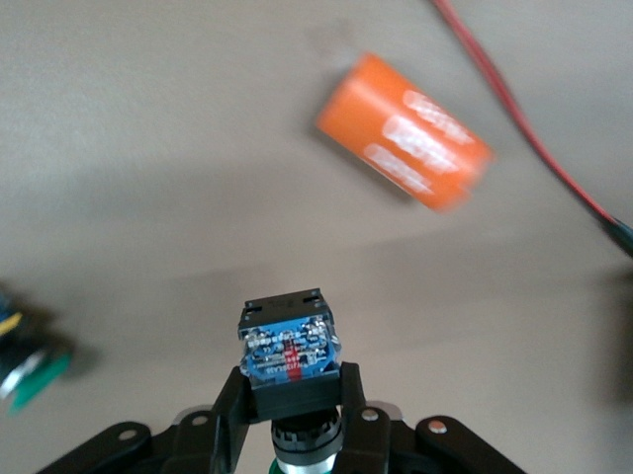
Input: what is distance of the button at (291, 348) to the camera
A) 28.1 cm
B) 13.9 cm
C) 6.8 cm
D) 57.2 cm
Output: B) 13.9 cm
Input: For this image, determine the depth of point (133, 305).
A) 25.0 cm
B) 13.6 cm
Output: A) 25.0 cm
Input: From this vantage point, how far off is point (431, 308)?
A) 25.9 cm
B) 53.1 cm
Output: A) 25.9 cm
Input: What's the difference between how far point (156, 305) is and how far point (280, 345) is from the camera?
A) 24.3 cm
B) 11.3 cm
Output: B) 11.3 cm
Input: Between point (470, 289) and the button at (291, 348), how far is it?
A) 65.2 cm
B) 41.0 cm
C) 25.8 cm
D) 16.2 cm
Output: D) 16.2 cm
